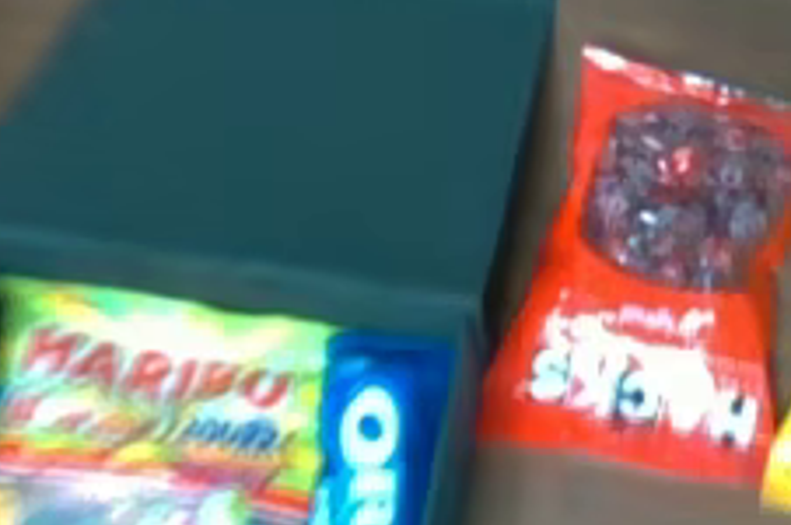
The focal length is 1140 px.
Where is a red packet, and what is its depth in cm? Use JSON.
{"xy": [624, 379], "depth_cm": 43.7}
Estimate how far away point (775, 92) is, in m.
0.494
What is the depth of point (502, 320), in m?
0.465
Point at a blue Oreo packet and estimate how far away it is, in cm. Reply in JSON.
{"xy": [386, 393], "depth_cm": 41.2}
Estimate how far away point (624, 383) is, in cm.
43.7
